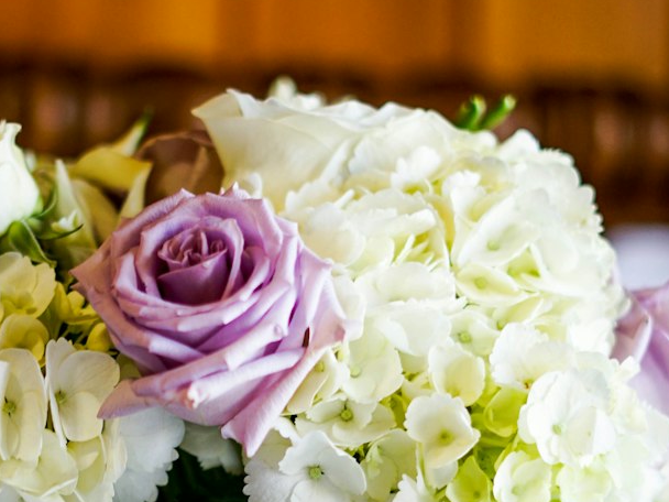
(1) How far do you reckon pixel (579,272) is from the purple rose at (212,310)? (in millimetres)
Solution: 126 mm
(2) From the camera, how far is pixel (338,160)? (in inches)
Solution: 28.2 in
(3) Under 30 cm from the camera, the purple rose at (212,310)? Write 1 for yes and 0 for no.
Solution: 0
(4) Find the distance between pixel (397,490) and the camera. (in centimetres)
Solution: 68.1 cm
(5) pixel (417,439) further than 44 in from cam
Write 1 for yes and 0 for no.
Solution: 0
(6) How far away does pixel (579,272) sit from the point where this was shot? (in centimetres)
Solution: 71.5 cm
